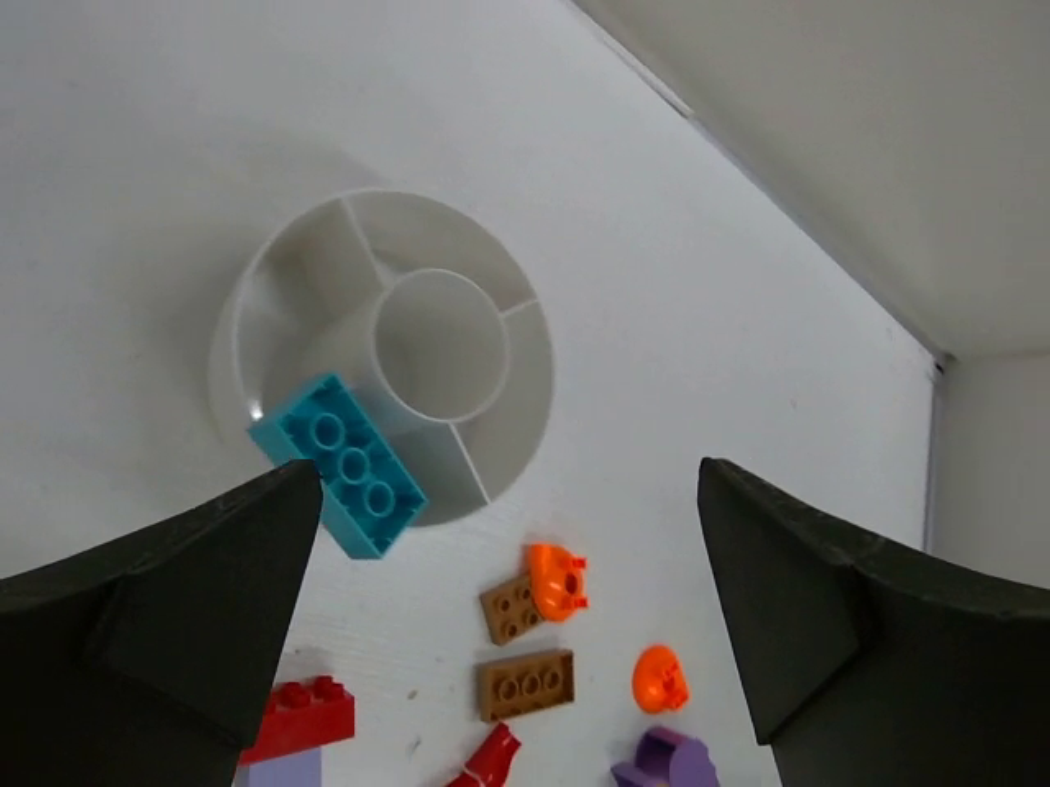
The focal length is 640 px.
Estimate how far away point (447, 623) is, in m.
0.37
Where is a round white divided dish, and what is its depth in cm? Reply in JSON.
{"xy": [384, 291], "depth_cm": 24.5}
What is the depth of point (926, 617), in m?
0.06
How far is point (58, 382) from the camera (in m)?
0.28
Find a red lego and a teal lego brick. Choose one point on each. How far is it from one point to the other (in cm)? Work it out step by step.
Red lego: at (307, 717), depth ≈ 29.1 cm
Teal lego brick: at (373, 499), depth ≈ 24.2 cm
Gap across the image ≈ 11.6 cm
Depth gap = 29.1 − 24.2 = 4.9 cm
Distance = √(gap across the image² + depth gap²) = √(11.6² + 4.9²) = 12.6 cm
